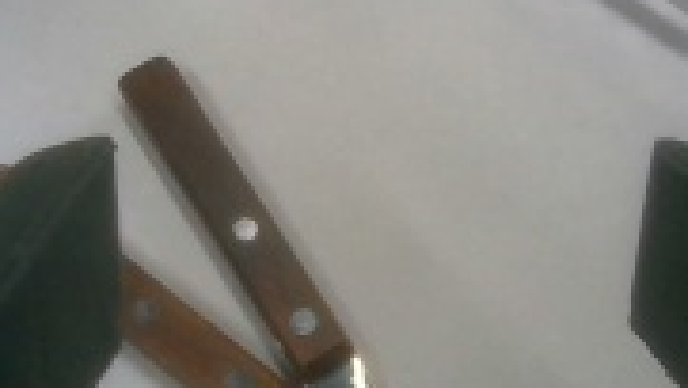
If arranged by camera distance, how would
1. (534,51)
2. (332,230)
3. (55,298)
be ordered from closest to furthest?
(55,298) < (332,230) < (534,51)

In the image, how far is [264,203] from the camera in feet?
0.645

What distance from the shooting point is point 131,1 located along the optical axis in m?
0.246

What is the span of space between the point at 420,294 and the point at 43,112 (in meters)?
0.117

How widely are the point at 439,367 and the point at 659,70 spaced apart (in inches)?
3.93

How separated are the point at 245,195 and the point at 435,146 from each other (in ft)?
0.166

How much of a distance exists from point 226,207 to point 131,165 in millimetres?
36

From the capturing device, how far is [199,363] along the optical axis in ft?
0.580

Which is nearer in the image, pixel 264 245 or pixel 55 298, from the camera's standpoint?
pixel 55 298

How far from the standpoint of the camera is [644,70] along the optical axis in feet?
0.720

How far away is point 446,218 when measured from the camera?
20.2 centimetres

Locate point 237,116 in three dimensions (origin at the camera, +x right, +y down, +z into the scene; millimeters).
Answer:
(-29, -21, 221)

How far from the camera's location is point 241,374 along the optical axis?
17.4 cm

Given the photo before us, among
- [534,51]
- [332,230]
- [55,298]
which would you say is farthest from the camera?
[534,51]

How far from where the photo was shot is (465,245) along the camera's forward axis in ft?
0.650

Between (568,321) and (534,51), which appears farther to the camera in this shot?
(534,51)

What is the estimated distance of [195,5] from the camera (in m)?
0.243

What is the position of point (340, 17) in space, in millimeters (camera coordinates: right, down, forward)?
(-1, -51, 237)

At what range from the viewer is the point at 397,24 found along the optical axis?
9.20 inches

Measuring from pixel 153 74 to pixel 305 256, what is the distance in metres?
0.065

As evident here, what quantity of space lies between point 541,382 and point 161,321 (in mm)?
83

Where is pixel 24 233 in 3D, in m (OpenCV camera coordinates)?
(-0.030, 0.004, 0.077)

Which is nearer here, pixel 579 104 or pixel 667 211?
pixel 667 211
